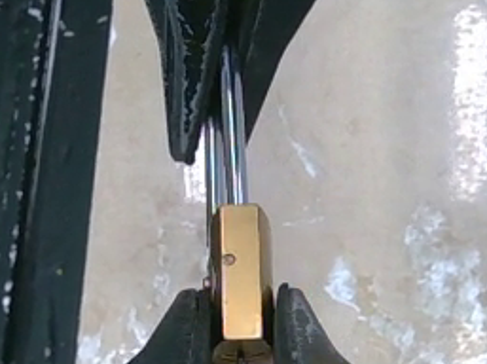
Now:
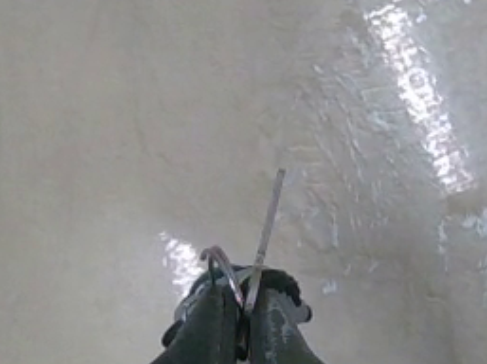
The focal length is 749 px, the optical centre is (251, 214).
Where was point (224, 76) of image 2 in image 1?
out of view
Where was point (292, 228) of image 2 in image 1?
out of view
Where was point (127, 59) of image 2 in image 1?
out of view
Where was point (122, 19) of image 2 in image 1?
out of view
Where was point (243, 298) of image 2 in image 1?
on the gripper
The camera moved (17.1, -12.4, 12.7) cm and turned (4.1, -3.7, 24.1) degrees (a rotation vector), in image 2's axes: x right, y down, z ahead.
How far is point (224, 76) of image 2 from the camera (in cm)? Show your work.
Match in image 1: out of view, so can't triangulate
Depth ≈ 27.1 cm
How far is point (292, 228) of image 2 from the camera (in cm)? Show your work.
Match in image 1: out of view, so can't triangulate
Depth ≈ 25.4 cm
